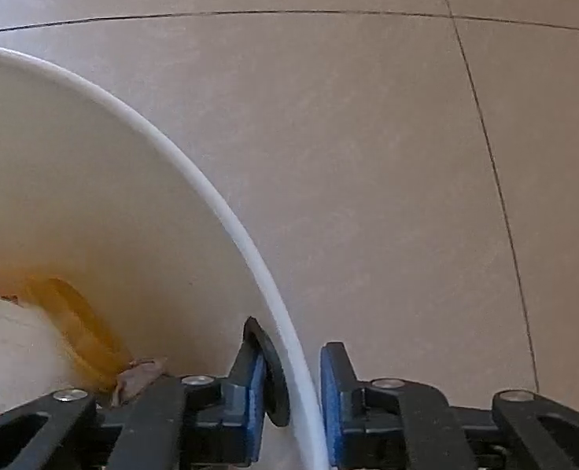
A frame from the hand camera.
**What is the distance between the camera and point [307, 217]?
1. 418 mm
2. 907 mm**
1

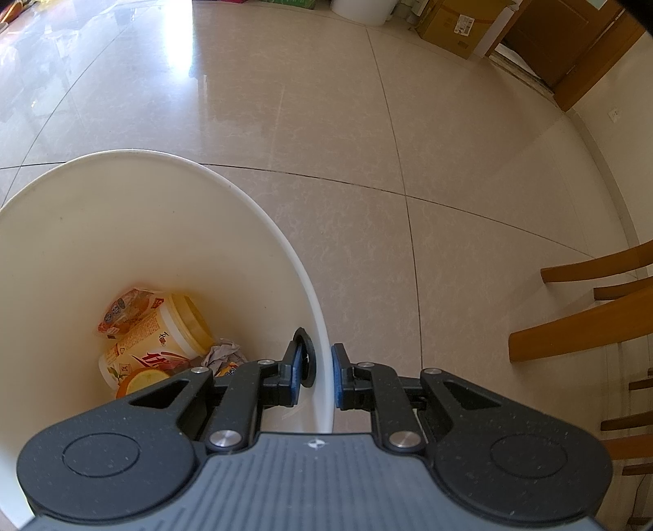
**What is the distance between the camera and point [484, 235]?
1. 547 mm
2. 855 mm
3. 1337 mm**
1

